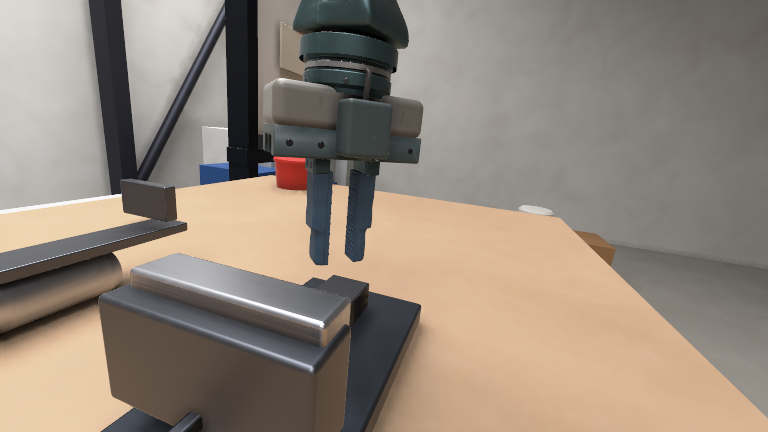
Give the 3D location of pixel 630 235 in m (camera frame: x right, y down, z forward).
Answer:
(2.785, 0.220, 3.595)

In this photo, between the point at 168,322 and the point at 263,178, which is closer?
the point at 168,322

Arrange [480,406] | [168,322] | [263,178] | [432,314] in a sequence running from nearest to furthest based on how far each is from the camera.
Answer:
[168,322], [480,406], [432,314], [263,178]

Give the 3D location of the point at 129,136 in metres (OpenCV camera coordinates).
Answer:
(-1.654, -0.517, 2.068)

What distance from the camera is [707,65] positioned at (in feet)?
10.175

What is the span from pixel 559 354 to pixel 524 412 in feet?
0.319

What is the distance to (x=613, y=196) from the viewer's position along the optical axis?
3564mm

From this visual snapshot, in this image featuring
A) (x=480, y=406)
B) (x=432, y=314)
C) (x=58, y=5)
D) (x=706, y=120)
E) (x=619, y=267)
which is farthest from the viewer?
(x=706, y=120)

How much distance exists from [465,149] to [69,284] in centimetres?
395.4

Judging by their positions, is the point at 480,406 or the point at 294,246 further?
the point at 294,246

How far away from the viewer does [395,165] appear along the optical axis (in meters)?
4.221

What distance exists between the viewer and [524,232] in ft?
2.425

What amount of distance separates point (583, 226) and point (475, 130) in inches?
66.47

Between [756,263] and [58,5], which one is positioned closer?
[58,5]

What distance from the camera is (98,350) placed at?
0.835 ft

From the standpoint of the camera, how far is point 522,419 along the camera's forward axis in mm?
229

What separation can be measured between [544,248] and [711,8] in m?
4.178

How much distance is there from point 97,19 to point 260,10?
53.89 inches

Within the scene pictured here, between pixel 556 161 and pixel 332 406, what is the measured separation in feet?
13.483

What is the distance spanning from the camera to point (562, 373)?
0.280 m

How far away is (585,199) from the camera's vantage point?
11.981 ft

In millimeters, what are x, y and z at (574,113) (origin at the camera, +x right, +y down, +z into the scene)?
(2100, -1130, 3507)

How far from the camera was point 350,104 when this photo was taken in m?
0.193
